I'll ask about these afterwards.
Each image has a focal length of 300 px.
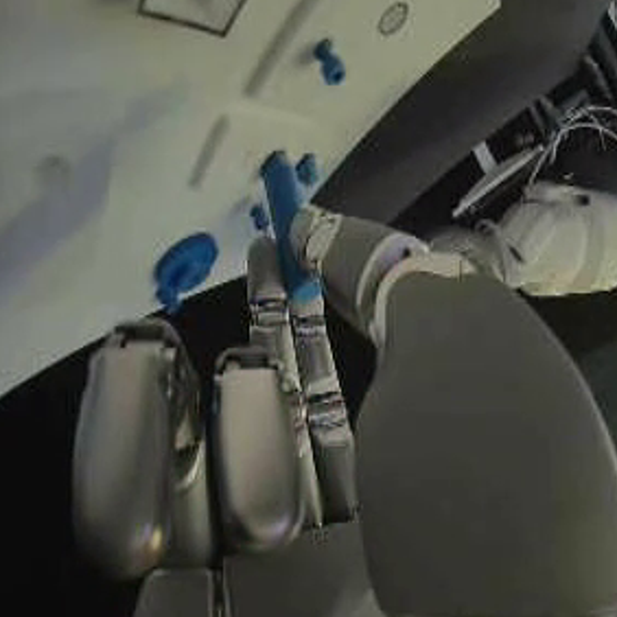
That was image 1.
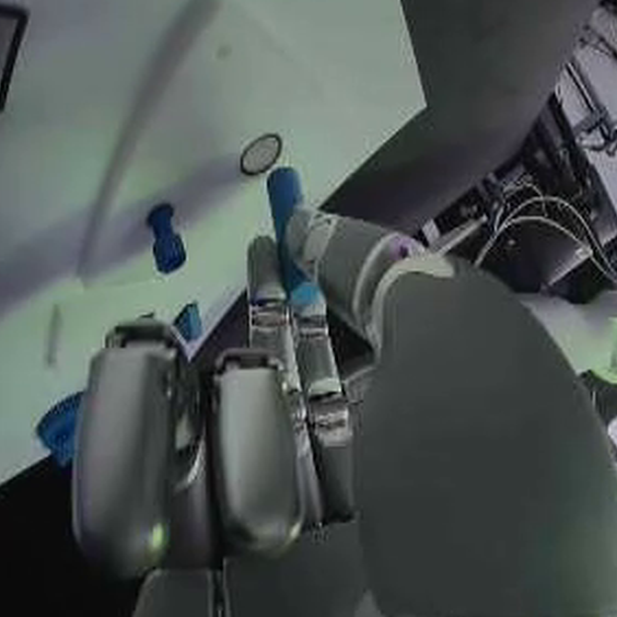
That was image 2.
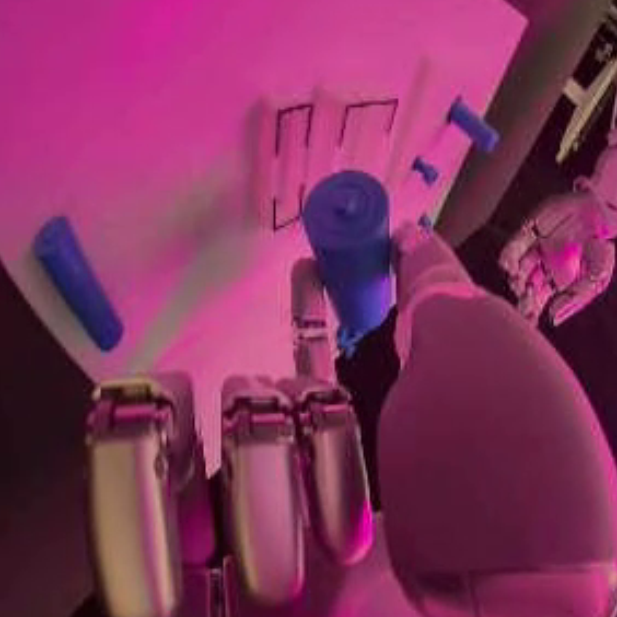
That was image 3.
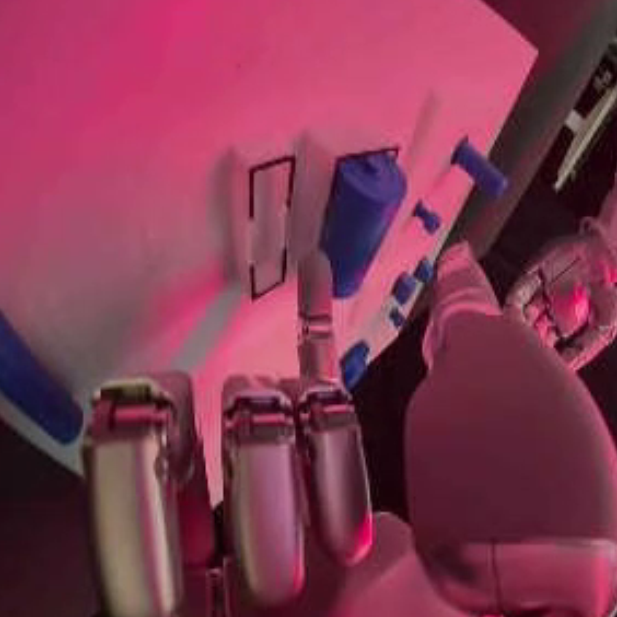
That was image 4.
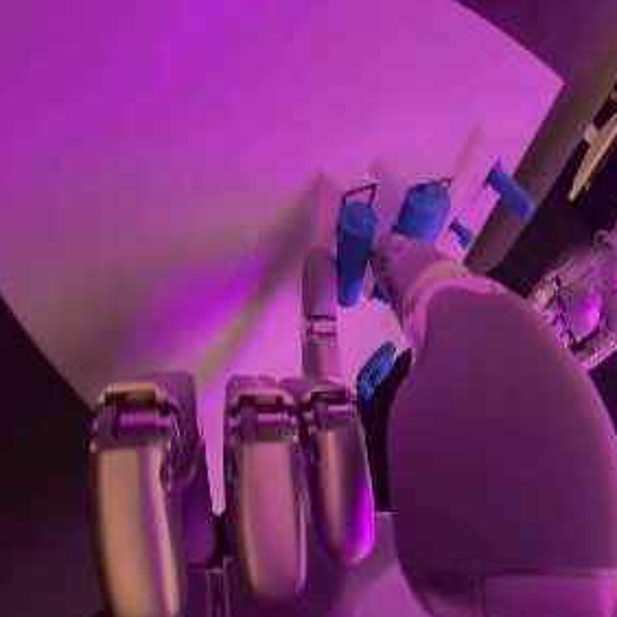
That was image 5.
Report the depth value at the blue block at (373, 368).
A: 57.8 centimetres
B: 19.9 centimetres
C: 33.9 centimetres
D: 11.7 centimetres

C

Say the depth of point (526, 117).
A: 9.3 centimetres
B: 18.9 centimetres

B

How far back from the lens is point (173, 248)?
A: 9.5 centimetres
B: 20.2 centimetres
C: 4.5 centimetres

A

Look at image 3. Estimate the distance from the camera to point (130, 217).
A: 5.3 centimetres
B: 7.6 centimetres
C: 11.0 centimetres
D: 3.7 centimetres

C

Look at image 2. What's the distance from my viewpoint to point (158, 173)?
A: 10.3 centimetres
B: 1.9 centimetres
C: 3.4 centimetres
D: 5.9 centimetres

A

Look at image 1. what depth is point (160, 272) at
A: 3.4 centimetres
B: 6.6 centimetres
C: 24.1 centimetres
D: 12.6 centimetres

C

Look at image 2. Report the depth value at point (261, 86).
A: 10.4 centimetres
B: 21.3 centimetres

A

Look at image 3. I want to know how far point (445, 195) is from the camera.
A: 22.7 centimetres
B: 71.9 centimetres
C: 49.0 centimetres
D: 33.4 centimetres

D

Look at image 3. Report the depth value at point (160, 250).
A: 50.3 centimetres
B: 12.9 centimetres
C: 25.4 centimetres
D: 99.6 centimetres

B

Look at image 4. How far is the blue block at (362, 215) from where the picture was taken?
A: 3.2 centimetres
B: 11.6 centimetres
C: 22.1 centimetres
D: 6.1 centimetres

B

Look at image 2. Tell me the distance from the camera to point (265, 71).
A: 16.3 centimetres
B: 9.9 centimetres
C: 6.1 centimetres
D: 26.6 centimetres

B

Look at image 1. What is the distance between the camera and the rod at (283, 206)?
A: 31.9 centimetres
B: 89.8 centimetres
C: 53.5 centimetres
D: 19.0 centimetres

D

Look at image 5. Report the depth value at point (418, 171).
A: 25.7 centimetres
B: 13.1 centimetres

B

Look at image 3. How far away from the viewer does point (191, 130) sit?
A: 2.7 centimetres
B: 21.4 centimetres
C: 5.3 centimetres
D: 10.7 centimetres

D

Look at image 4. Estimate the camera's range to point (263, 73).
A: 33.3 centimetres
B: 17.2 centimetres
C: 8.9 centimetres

C

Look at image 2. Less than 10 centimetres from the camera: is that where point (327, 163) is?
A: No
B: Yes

A

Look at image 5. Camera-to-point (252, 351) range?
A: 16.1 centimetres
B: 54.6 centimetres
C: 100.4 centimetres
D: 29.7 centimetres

A

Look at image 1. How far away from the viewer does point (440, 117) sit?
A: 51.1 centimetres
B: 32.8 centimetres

B

